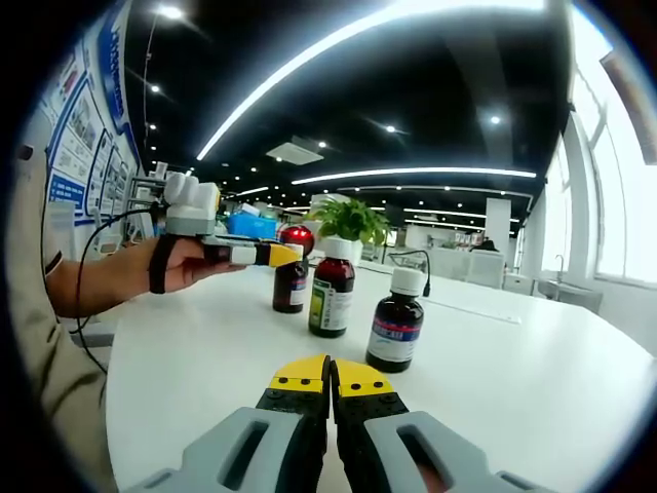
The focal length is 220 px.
- how far is the spot at (242,129) from the gripped bottle @ (288,286) in real life
- About 4.307 m
- What's the camera's distance to the gripped bottle @ (288,286)?
- About 0.305 m
- Work out how much farther the spot at (501,294) lies from the camera than the spot at (415,335) does.
- About 0.453 m
- Report the depth value at the spot at (278,166).
- About 4.920 m
- Can you measure the spot at (278,166) to the spot at (456,270)?
- About 4.922 m
- What depth does the camera see the spot at (456,270) at?
- About 1.065 m
- What's the range from the camera to the spot at (338,339)?
- About 0.250 m
